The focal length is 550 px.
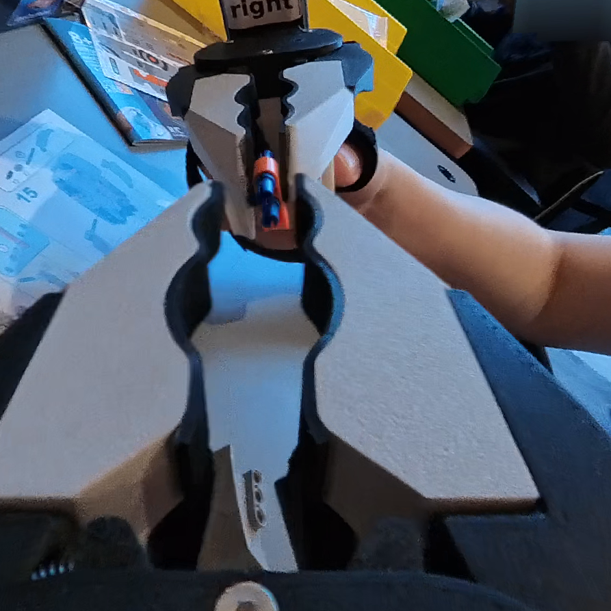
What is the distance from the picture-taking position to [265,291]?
0.351m

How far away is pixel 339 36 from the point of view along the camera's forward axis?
0.246 metres

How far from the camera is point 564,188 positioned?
1285mm

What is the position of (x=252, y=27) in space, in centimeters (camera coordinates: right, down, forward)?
(-2.8, -14.8, 27.1)

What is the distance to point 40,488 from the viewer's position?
66 millimetres

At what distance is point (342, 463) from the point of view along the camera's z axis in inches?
2.88

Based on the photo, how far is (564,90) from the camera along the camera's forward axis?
0.992 meters

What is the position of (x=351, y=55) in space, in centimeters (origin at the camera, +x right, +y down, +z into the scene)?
(1.9, -11.2, 23.3)

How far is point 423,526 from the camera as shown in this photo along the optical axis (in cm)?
6.8

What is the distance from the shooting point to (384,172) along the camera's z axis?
0.331m
